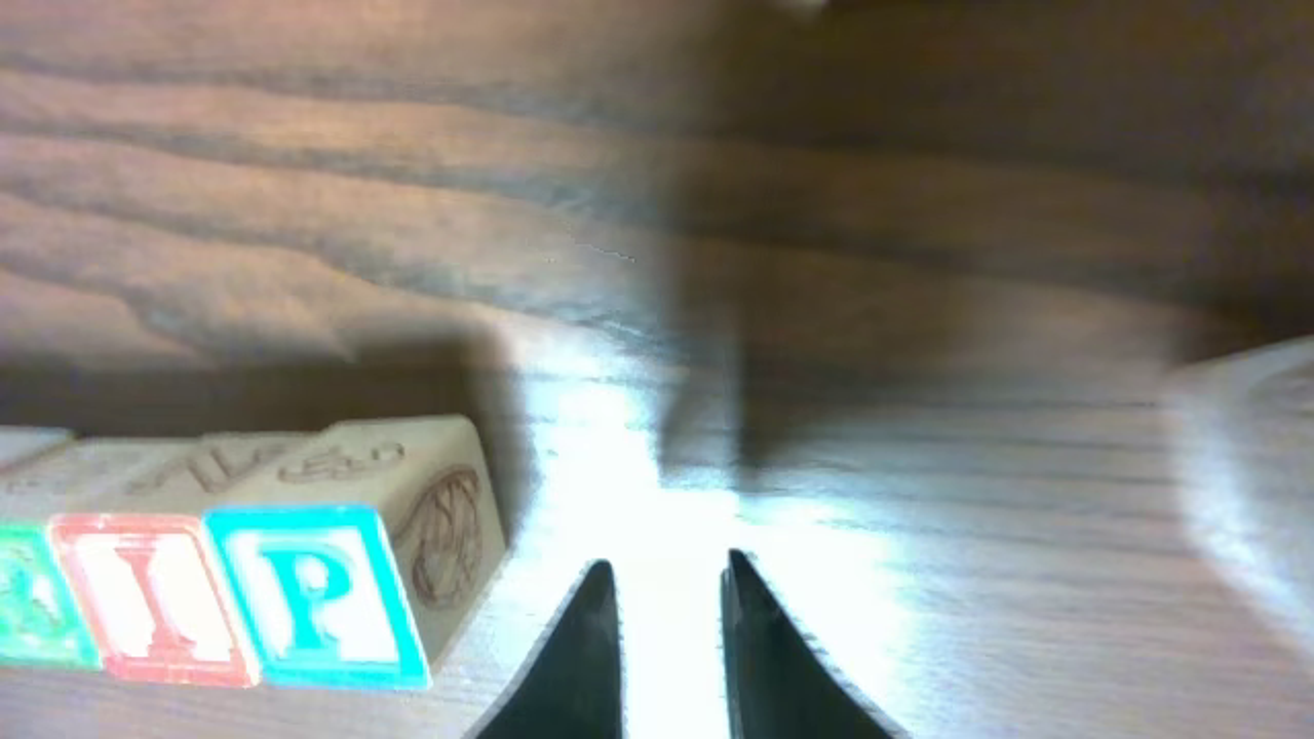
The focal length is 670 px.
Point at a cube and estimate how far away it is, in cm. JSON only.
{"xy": [366, 555], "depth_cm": 9.2}
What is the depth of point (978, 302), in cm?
9.3
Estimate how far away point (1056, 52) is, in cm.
8.2
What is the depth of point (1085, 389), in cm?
9.4
